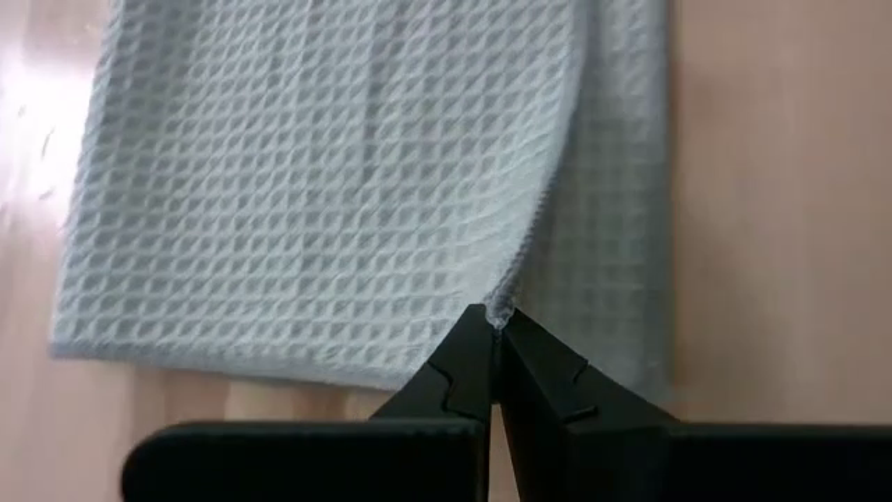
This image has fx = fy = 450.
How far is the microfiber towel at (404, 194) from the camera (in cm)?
15.1
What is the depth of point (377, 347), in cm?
13.4
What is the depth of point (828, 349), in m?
0.121
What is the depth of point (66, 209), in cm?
18.0
